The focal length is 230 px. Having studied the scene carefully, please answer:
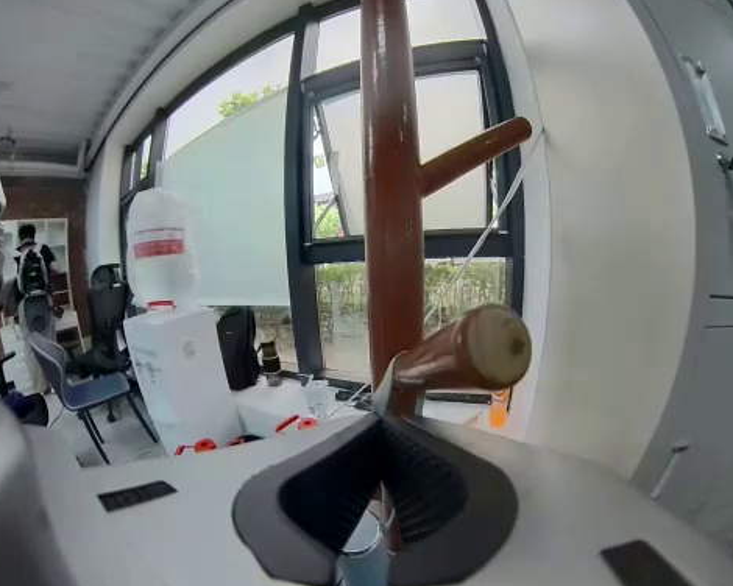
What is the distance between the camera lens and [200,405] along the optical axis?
84.6 cm

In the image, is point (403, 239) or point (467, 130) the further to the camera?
point (467, 130)

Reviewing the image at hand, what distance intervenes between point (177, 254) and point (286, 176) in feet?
2.01

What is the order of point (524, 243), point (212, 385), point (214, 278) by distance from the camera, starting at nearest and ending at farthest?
point (524, 243)
point (212, 385)
point (214, 278)

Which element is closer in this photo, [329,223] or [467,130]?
[467,130]

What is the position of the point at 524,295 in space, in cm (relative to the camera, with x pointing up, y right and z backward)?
(-0.8, 57.6, -75.8)

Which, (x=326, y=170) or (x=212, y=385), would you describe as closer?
(x=212, y=385)

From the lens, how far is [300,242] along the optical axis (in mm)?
1106

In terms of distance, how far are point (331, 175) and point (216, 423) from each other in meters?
1.39

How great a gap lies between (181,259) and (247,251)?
529 mm

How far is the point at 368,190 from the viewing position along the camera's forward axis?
112mm

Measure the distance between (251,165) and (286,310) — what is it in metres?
0.91

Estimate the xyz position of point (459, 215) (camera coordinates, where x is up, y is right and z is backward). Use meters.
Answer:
(0.407, 0.483, -1.151)

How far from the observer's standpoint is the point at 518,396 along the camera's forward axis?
28.58 inches

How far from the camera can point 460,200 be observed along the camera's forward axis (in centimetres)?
111.6

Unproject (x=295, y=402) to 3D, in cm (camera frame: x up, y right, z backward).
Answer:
(-55.1, -36.0, -110.1)

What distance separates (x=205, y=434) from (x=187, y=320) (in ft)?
1.70

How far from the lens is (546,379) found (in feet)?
1.63

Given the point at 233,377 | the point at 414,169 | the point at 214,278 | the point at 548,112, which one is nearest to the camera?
the point at 414,169

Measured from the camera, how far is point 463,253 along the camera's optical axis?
0.89 meters

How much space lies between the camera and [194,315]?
848 mm

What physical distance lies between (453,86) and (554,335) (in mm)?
1157

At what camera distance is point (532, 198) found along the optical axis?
24.83 inches
